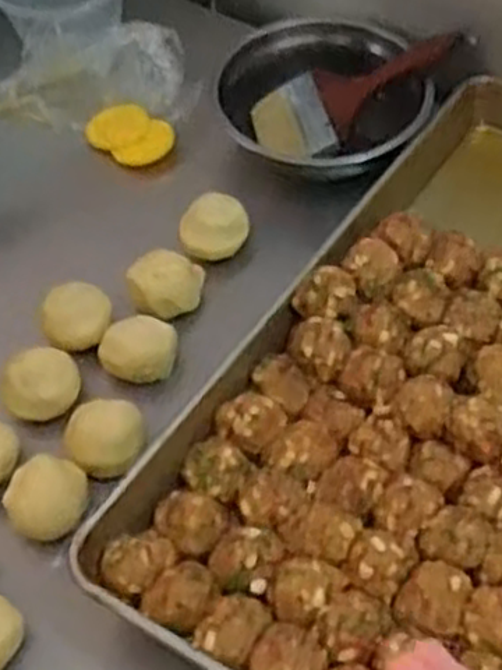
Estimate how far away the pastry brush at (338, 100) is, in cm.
88.2
